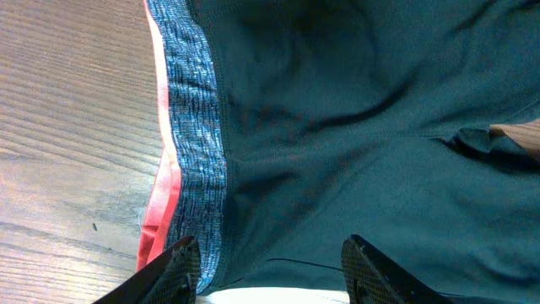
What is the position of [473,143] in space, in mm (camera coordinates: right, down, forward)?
(164, -8, 221)

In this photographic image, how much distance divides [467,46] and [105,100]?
0.277 m

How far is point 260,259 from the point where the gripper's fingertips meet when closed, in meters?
0.149

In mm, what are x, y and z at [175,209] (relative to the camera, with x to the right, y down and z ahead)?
(-72, 42, 204)

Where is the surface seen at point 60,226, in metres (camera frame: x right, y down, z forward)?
(-0.181, 0.063, 0.231)

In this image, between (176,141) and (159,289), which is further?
(176,141)

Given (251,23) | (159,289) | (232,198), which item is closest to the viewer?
(159,289)

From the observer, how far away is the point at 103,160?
0.721ft

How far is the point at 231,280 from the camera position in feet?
0.770

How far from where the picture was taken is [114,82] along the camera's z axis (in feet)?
0.676

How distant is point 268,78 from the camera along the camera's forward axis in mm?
200

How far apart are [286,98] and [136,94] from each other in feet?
0.377

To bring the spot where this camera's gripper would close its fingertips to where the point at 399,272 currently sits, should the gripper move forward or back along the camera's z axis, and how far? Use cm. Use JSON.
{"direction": "back", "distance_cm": 2.8}

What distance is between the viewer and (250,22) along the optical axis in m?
0.191

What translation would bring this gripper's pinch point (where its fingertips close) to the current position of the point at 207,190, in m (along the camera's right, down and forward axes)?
(-0.049, -0.005, 0.113)

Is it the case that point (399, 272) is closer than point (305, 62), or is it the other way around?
point (399, 272)

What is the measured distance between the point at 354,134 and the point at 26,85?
0.251 metres

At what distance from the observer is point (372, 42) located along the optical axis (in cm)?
19.9

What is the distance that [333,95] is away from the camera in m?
0.206

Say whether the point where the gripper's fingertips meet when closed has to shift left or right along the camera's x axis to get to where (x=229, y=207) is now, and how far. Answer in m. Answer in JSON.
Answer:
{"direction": "left", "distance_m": 0.033}

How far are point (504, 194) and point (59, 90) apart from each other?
1.208 feet

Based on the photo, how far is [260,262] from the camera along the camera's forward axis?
0.234 metres

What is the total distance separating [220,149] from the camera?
0.205 m

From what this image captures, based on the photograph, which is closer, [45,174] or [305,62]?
[305,62]

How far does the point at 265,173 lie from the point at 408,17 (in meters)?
0.156

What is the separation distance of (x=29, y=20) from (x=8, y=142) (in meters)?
0.094

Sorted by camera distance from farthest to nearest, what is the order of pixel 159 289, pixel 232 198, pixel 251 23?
pixel 232 198
pixel 251 23
pixel 159 289
